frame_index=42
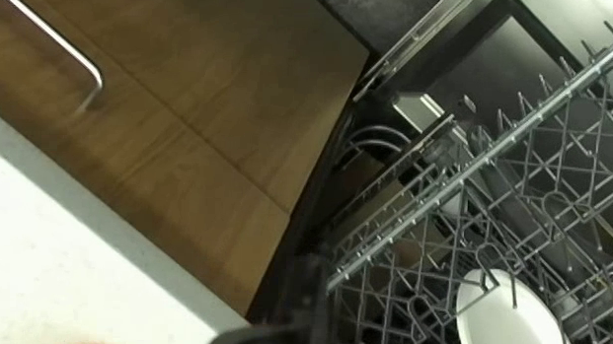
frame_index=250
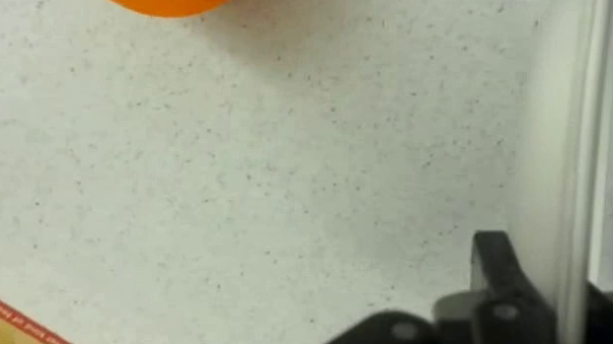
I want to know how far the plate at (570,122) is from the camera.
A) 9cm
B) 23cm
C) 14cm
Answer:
C
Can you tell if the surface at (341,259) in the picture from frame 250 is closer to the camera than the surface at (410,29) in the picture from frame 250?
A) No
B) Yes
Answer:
A
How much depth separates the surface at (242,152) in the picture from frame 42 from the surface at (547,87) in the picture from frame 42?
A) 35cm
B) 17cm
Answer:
A
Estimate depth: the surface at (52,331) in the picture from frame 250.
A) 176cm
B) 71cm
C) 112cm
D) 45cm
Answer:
D
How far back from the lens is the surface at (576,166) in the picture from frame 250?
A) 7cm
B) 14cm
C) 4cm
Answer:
B
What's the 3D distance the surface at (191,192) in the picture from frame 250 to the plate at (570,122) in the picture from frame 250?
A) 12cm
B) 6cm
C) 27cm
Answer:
C
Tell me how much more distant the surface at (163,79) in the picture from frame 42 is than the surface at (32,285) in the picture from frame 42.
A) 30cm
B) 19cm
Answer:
B
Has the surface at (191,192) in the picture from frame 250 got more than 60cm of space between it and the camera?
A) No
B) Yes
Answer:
A
